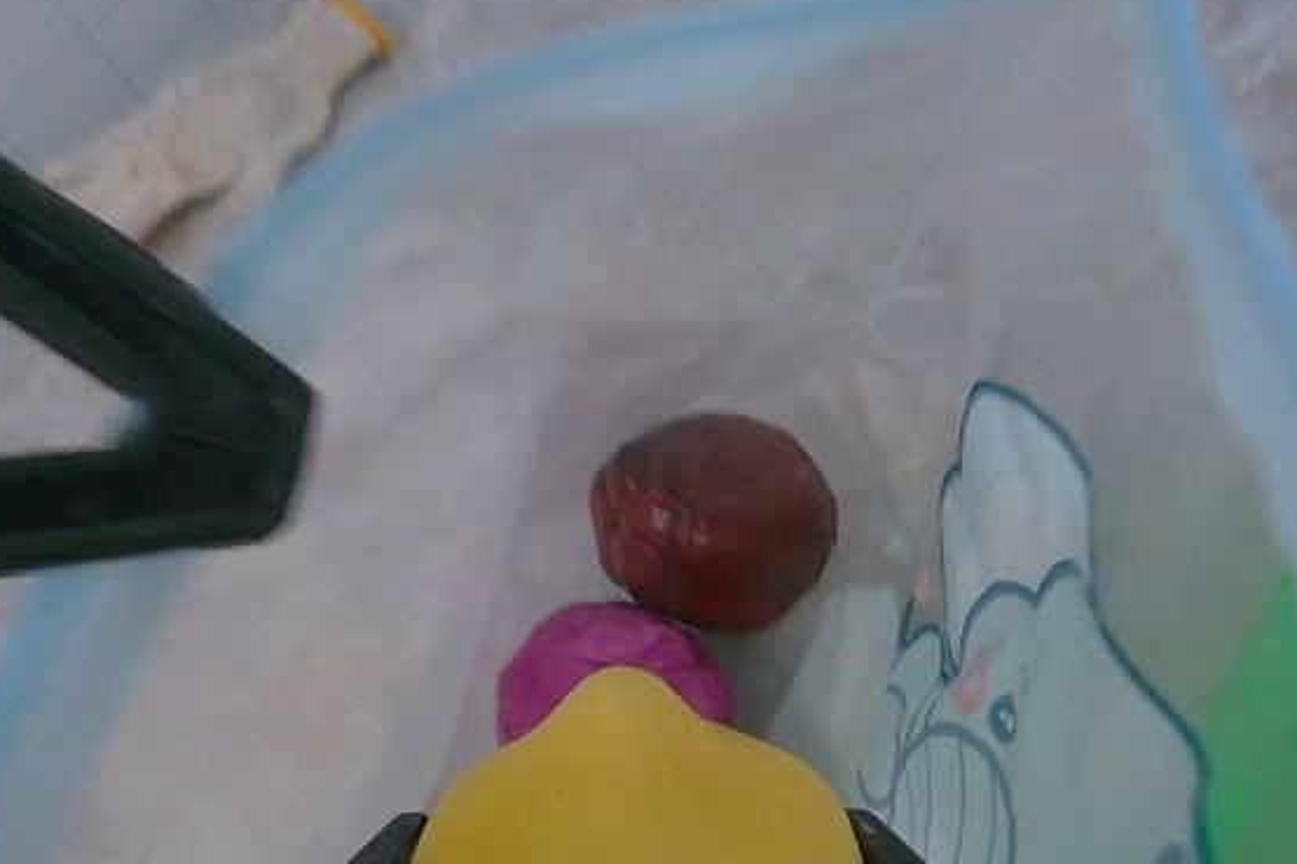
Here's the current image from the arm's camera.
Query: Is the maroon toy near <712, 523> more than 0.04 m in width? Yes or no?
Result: yes
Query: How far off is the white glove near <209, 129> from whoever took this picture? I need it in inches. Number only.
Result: 20.3
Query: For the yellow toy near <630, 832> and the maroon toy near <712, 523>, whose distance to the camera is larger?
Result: maroon toy
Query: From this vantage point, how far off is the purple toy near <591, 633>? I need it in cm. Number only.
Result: 28.5
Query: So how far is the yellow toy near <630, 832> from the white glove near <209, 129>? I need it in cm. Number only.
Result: 56.2
